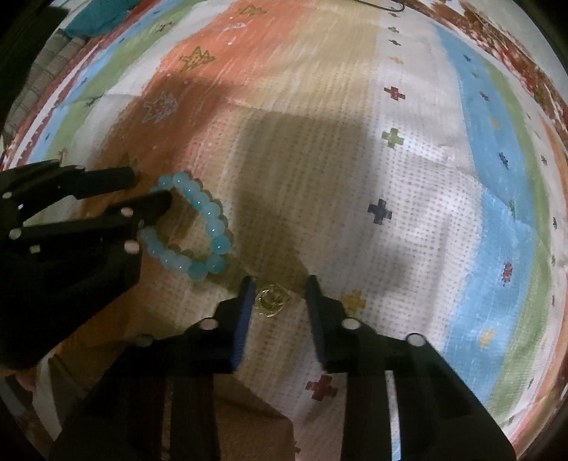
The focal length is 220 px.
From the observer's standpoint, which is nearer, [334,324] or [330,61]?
[334,324]

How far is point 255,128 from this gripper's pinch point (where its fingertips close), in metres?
0.108

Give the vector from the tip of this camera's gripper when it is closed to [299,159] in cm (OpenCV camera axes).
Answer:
(0.9, -8.1, 0.1)

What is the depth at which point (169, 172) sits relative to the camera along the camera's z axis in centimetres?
13.0

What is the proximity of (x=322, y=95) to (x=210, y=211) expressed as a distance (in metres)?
0.117

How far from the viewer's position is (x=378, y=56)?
15.0cm

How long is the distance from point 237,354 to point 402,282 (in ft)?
0.326

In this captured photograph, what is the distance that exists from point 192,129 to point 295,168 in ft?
0.269

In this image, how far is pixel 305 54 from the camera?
150 millimetres

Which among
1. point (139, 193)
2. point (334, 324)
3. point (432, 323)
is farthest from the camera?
point (139, 193)

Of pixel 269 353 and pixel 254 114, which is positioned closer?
pixel 269 353

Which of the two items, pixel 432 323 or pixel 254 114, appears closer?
pixel 432 323

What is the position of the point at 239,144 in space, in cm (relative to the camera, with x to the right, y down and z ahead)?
(-2.9, -5.7, 13.3)

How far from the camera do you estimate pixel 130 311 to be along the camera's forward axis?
114 millimetres

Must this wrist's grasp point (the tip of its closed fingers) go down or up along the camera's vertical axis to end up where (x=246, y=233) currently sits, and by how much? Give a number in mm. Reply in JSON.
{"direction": "up", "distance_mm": 36}

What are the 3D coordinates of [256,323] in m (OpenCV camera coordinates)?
(-0.015, 0.051, 0.114)

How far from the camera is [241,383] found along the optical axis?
4.23 inches

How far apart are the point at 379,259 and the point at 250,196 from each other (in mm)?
84

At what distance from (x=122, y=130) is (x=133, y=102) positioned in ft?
0.115

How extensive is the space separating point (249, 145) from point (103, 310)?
0.159 m

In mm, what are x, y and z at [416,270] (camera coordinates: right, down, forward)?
(81, 23, 114)

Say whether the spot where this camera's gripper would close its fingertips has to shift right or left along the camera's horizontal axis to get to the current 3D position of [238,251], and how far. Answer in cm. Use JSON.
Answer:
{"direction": "left", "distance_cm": 2.6}

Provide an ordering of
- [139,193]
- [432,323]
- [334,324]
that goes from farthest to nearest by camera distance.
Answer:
[139,193] > [432,323] > [334,324]

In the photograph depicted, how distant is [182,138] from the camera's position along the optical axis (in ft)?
0.444

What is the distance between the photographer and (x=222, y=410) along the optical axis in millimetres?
102

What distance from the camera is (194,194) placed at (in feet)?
0.414

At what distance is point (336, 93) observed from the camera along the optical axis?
0.139 metres
